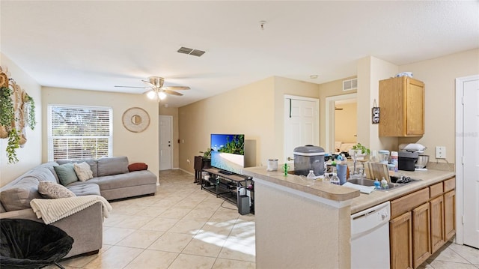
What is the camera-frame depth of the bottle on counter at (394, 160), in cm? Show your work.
Edge pixels: (395, 151), (395, 171)
Real span parallel to the image plane ≈ 24.9 cm
Span in the image = 171 − 151 = 20 px
Focal length ≈ 230 px
Distance = focal length × real span / span in the image = 230 × 24.9 / 20 = 286.4 cm
